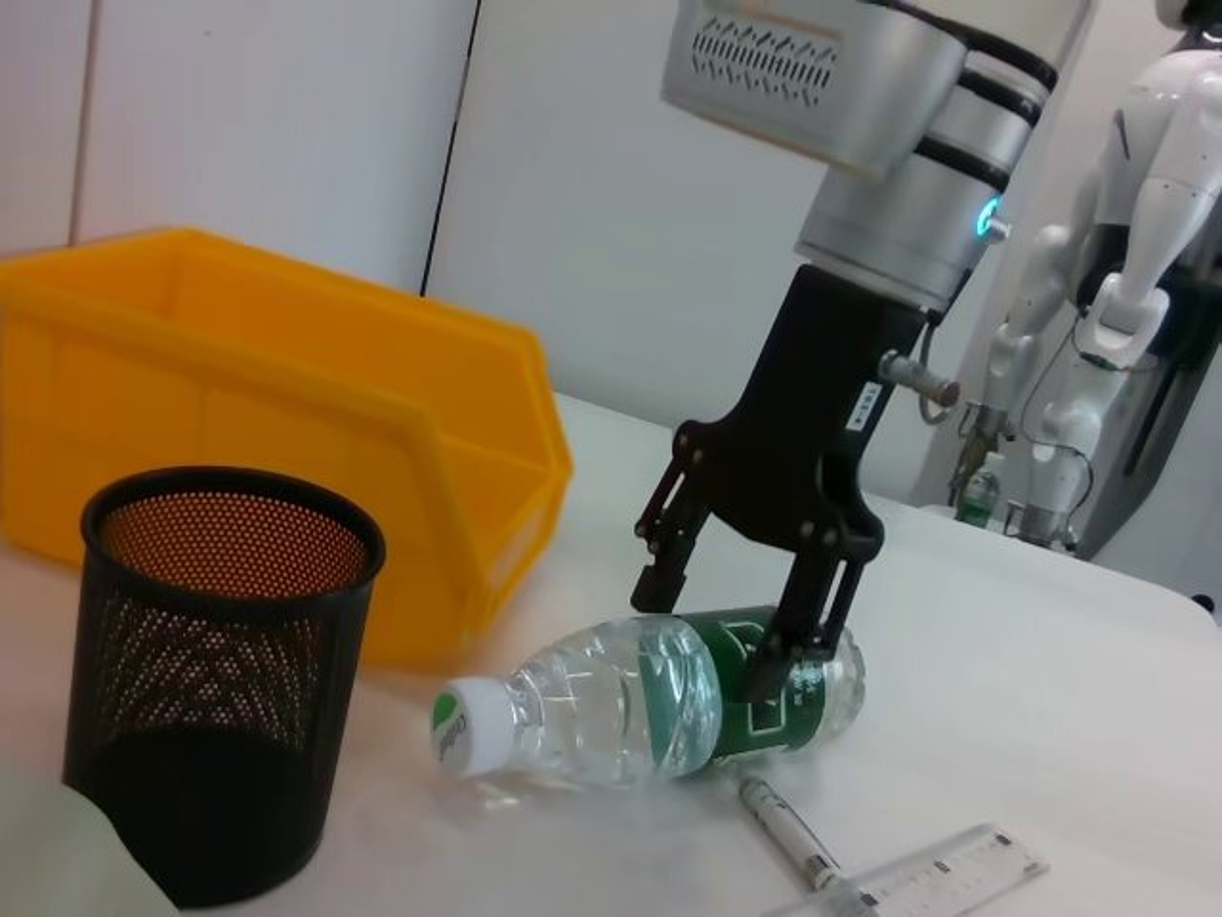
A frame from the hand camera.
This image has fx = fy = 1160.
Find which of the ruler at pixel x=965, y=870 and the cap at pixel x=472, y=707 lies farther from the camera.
the ruler
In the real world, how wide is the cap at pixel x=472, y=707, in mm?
approximately 29 millimeters
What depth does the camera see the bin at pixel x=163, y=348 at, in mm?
approximately 430 millimeters
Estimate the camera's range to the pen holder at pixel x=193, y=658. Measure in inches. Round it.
approximately 12 inches
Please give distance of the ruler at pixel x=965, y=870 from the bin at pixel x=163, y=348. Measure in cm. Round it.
approximately 36 centimeters
